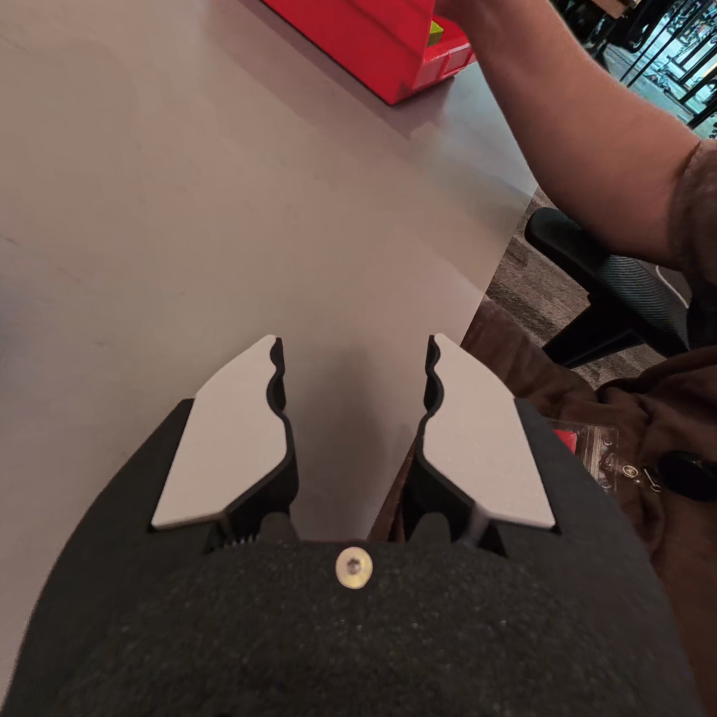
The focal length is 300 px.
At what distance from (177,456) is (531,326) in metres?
1.499

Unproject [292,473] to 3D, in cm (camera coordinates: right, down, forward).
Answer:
(-1.6, 2.8, 7.4)

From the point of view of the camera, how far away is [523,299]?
4.527 ft

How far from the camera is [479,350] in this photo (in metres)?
0.308

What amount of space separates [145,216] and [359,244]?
0.143 metres

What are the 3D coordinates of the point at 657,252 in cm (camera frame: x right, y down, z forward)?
(30.3, -10.7, 30.5)

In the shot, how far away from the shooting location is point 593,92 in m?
0.262

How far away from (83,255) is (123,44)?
21.3 centimetres

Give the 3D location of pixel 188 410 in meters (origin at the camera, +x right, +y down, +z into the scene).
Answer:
(-0.048, 0.015, 0.085)

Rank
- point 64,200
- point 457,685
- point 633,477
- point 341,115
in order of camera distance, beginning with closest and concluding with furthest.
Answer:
1. point 457,685
2. point 64,200
3. point 633,477
4. point 341,115

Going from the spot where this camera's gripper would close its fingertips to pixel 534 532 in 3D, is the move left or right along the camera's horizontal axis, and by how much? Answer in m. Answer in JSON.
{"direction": "right", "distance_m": 0.035}

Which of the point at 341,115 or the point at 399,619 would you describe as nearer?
the point at 399,619

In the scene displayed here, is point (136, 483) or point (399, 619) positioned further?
point (136, 483)

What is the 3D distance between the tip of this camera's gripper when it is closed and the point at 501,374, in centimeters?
23.5

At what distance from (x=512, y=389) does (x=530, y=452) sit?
0.273 metres

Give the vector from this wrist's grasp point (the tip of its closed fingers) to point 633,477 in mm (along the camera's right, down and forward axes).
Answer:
(208, 99, 83)

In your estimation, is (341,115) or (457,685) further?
(341,115)

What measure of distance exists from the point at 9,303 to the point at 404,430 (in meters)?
0.214

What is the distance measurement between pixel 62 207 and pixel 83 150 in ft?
0.164

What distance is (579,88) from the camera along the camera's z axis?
26.4cm

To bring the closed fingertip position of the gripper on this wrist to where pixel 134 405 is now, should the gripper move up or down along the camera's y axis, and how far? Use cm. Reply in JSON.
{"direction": "down", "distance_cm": 3.3}

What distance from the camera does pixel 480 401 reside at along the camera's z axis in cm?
8.9

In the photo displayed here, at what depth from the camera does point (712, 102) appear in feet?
8.084

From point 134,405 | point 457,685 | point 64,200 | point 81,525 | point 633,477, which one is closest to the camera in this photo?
point 457,685

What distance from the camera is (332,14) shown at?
301 mm

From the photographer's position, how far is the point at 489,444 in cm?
7.5

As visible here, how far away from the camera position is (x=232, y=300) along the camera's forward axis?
0.605 ft
